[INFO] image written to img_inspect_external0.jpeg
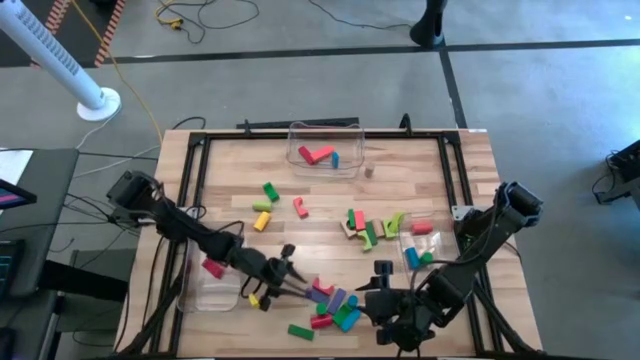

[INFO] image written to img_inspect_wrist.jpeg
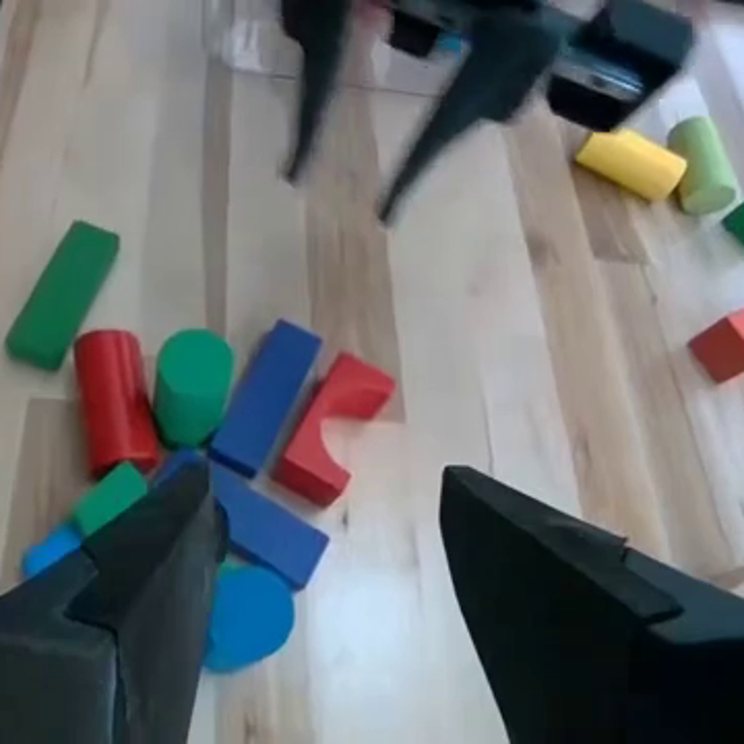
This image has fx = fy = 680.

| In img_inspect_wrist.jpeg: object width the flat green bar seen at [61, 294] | 1 inch |
